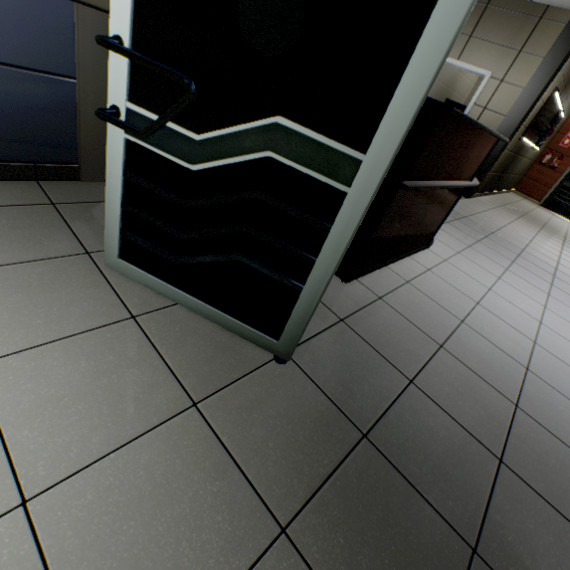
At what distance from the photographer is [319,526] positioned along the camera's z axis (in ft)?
3.39

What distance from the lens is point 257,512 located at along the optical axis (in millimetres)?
1009

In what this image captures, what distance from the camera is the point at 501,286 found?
3247 millimetres

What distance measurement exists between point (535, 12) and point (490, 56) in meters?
0.81

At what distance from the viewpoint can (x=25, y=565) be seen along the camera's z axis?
78cm

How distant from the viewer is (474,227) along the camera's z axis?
490 cm

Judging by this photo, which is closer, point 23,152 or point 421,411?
point 421,411

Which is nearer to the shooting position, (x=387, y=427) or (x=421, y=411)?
(x=387, y=427)

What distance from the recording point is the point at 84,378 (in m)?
1.16

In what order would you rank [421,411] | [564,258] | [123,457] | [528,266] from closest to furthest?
[123,457] < [421,411] < [528,266] < [564,258]

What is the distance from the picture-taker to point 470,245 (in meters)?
4.05

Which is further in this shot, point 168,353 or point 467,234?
point 467,234

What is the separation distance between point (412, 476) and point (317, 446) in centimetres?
40

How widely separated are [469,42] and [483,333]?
671cm

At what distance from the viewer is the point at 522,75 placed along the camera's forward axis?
562 cm

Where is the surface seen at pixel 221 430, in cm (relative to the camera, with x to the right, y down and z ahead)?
(-23, 52, 117)

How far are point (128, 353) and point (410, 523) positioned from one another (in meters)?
1.21

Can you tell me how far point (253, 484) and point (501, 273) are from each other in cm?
374

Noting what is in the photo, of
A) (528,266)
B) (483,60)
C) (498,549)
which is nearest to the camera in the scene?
(498,549)

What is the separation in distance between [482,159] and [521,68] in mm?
4789

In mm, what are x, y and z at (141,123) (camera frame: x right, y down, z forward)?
(-524, -595, 1177)

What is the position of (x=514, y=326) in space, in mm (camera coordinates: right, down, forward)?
(1940, 350, 2618)

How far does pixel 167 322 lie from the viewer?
147 cm
